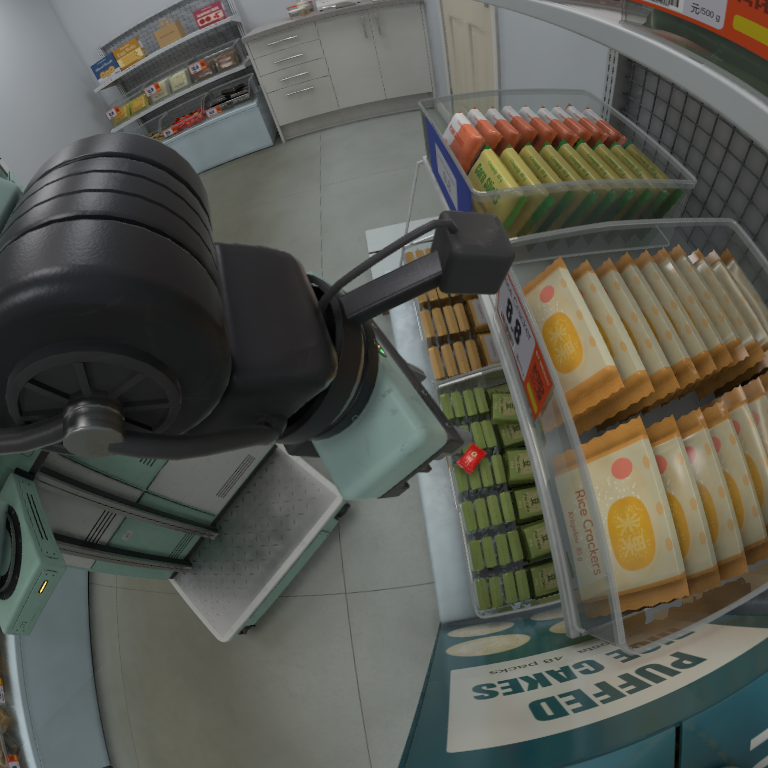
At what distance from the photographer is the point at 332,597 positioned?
0.99 m

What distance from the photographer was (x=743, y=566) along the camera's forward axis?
213mm

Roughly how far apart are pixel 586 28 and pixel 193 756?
1.83m

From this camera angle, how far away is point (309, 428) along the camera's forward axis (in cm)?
13.4

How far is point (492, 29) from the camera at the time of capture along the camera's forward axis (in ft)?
3.10

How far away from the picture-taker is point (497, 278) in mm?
127

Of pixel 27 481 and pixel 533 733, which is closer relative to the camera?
pixel 533 733

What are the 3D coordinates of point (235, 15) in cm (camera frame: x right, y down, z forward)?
(-106.6, -264.4, 165.9)

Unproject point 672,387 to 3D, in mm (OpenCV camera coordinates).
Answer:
(287, 3, 304)

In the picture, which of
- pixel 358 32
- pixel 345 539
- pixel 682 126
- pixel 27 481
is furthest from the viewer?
pixel 358 32

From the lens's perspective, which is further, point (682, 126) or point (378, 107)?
point (378, 107)

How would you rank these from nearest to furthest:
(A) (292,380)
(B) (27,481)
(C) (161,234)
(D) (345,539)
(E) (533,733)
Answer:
(C) (161,234) < (A) (292,380) < (E) (533,733) < (B) (27,481) < (D) (345,539)

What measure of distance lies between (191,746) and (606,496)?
59.45 inches

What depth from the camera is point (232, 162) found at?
2421mm

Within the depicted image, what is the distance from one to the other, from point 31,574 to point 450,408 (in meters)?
0.73

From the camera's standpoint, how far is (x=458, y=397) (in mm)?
713

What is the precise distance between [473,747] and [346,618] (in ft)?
3.14

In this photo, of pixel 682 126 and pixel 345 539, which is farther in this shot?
pixel 345 539

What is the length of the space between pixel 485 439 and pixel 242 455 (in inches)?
24.48

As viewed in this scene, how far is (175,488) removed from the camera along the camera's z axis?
0.78 meters

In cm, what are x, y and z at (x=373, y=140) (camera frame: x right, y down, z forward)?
(-6.9, -160.3, 215.3)

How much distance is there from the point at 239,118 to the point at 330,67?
2.444 ft

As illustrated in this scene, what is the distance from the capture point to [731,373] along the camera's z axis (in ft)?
1.06
